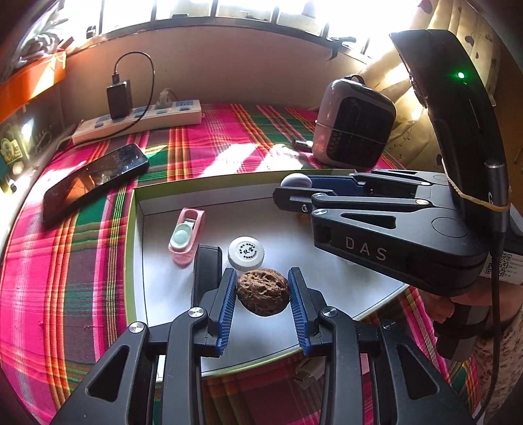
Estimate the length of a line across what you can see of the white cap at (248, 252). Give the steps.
True size ≈ 2.8 cm
Endpoints: (228, 259), (263, 248)
Size in the image = √((263 − 228)² + (259 − 248)²) = 37 px
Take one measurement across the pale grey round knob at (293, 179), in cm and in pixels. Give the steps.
True size ≈ 2.3 cm
Endpoints: (283, 179), (311, 180)
Size in the image = √((311 − 283)² + (180 − 179)²) = 28 px
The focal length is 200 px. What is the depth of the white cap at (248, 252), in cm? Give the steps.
Distance = focal length × true size ÷ size in the image = 200 × 2.8 ÷ 37 = 15.1 cm
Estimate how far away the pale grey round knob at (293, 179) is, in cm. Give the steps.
Distance = focal length × true size ÷ size in the image = 200 × 2.3 ÷ 28 = 16.4 cm
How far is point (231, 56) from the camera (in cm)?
33.8
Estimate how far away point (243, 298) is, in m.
0.11
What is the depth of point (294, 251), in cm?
17.6
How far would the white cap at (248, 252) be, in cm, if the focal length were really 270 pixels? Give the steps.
Distance = focal length × true size ÷ size in the image = 270 × 2.8 ÷ 37 = 20.4 cm
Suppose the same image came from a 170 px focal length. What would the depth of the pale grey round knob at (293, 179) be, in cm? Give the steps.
Distance = focal length × true size ÷ size in the image = 170 × 2.3 ÷ 28 = 14.0 cm
